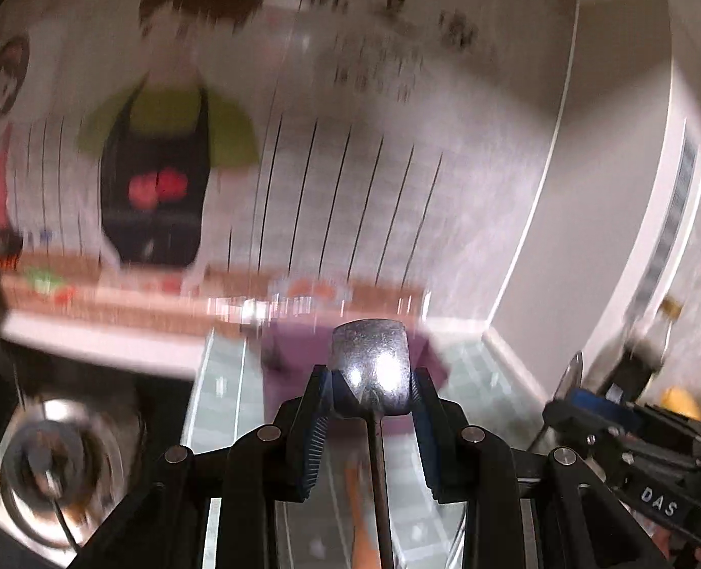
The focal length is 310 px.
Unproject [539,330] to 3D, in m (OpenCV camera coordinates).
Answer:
(0.279, 0.068, 0.399)

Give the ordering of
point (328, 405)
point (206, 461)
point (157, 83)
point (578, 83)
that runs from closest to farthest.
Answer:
point (206, 461), point (328, 405), point (157, 83), point (578, 83)

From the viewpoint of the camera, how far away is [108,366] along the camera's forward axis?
313 mm

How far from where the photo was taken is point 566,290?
0.356m

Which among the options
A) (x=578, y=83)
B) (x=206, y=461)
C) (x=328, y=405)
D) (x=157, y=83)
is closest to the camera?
(x=206, y=461)

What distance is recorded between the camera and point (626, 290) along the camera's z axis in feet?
0.914

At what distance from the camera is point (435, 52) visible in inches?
11.77

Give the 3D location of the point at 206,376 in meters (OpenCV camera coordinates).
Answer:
(-0.179, 0.112, 0.346)

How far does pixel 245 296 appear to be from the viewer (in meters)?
0.415

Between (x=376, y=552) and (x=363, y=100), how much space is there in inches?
18.54

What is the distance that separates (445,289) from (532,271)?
143 mm

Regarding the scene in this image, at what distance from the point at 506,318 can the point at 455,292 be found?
106 mm

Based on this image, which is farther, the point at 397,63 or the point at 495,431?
the point at 495,431

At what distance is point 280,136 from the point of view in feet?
1.072

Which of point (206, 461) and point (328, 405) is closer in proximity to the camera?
point (206, 461)

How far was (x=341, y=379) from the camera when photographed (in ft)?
0.393

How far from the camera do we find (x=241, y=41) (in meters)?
0.260

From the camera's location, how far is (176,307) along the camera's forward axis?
395mm

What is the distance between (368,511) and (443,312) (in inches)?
13.07

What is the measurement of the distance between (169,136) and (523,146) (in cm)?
47.6

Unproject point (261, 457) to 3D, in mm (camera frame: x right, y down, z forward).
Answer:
(-23, 43, 68)

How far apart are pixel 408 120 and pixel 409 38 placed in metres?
0.113

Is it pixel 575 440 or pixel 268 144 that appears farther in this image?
pixel 268 144
